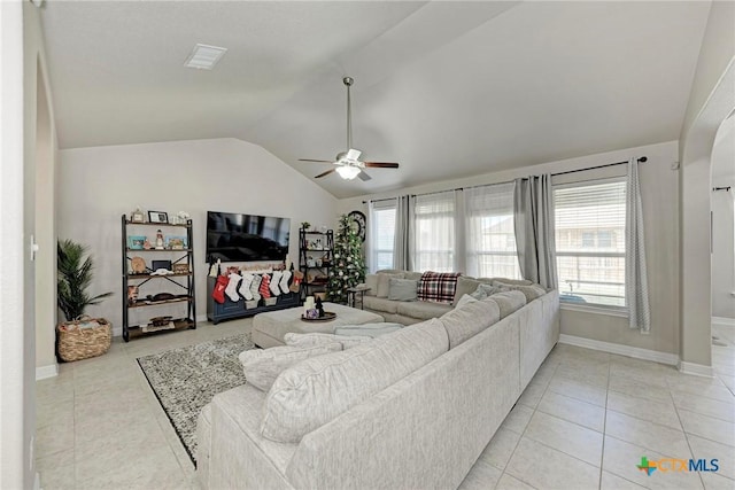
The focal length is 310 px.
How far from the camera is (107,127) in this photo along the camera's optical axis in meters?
3.58

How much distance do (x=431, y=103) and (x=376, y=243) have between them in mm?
3375

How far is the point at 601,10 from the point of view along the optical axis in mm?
2346

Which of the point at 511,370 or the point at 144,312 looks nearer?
the point at 511,370

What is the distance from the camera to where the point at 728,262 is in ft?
15.9

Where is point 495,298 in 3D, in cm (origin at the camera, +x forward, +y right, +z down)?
(266, 111, 47)

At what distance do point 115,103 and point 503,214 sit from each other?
192 inches

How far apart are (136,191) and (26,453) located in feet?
13.7

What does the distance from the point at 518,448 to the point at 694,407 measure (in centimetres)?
174

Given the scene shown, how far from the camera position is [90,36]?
187 centimetres

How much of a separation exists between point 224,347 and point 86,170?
3.08 metres

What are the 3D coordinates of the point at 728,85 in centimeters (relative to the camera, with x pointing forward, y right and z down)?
(202, 237, -105)

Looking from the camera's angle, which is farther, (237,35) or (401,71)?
(401,71)

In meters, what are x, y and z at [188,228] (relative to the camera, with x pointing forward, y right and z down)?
(4.80, -2.79, -0.25)

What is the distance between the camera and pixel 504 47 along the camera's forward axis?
2814mm

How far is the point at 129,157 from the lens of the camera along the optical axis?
451 cm

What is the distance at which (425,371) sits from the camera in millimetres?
1394

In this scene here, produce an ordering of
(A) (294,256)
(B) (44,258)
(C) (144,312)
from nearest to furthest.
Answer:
(B) (44,258)
(C) (144,312)
(A) (294,256)

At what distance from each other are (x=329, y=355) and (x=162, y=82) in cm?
286

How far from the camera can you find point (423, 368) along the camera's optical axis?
1.42m

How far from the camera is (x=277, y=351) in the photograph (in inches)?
58.6

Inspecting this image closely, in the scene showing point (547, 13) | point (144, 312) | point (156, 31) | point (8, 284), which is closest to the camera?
point (8, 284)
